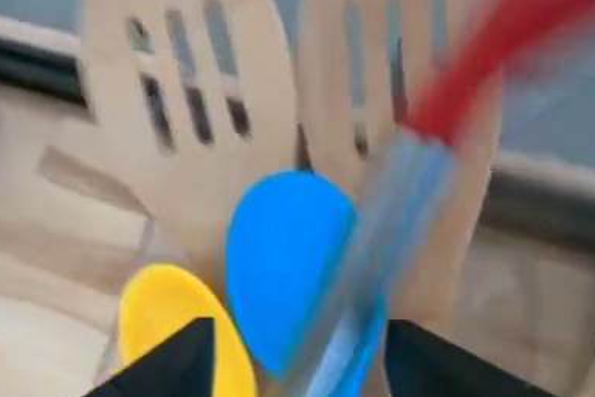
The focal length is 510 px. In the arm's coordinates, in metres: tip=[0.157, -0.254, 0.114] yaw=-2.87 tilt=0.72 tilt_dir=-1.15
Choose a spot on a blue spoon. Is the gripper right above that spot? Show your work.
Blue spoon: at (278, 252)
Spot straight below the gripper: (306, 353)
Offset right in the image ≈ -0.008 m
Offset up in the image ≈ 0.030 m
Image right, in the arm's axes = (cos(yaw), sin(yaw)) = (cos(-2.87), sin(-2.87)) = (-0.963, -0.268)
Image up, in the arm's axes = (-sin(yaw), cos(yaw)) = (0.268, -0.963)
Move = offset right × image right + offset up × image up = -0.008 × (-0.963, -0.268) + 0.030 × (0.268, -0.963) = (0.016, -0.027) m
Goal = tip + move = (0.157, -0.254) + (0.016, -0.027) = (0.173, -0.281) m
Length of the move = √(0.016² + (-0.027)²) = 0.031 m
Lined up (within 0.02 m)? 0.031 ≥ 0.02, so no
